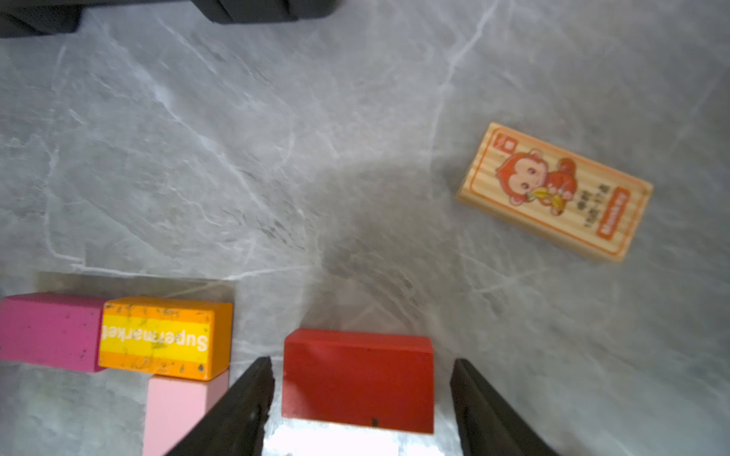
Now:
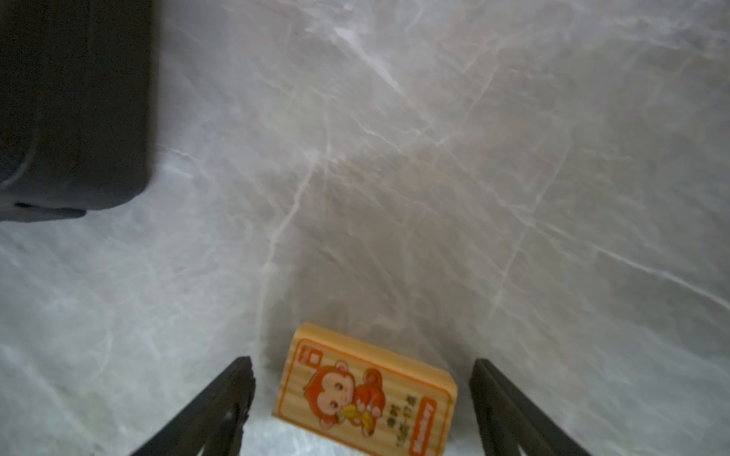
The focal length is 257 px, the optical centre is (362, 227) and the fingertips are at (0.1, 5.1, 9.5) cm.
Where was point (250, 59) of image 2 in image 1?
out of view
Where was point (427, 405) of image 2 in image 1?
[620, 194]
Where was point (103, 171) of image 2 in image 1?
out of view
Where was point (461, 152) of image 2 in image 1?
out of view
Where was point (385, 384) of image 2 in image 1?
[579, 172]
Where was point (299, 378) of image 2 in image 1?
[492, 160]
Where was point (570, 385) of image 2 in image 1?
out of view
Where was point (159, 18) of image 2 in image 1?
out of view
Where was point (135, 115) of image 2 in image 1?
out of view
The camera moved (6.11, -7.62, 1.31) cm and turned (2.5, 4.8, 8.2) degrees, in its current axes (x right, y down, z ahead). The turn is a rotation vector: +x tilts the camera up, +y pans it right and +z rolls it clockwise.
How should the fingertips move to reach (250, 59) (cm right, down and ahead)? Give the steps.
Match in image 1: out of view, so can't triangulate
Depth ~ 12.4 cm
Right of the camera ~ -5.4 cm
Down from the camera ~ -7.6 cm
Offset = (right, down, depth) - fingertips = (-5.4, -7.6, 12.4) - (0.1, 5.1, 9.5) = (-5.5, -12.7, 2.9) cm
Between the fingers? no
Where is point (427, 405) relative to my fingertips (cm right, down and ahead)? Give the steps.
Match in image 1: (620, 194)
Lens distortion: small
Without the rotation = (620, 194) rotated by (-2.5, -4.8, -8.2) degrees = (573, 175)
Parallax in y = 175 - 405 = -230 px
Pixels from centre = 175 - 227 = -52 px
Depth = (focal length * move down - pixels from centre * move ahead) / parallax = (257 * (-7.62) - (-52) * 1.31) / (-230) = (-1958.34 - (-68.12)) / (-230) = -1890.22 / (-230) = 8.2 cm
Right of the camera ~ 2.1 cm
Down from the camera ~ 5.3 cm
Offset = (right, down, depth) - fingertips = (2.1, 5.3, 8.2) - (0.1, 5.1, 9.5) = (2.0, 0.2, -1.3) cm
Between the fingers? maybe
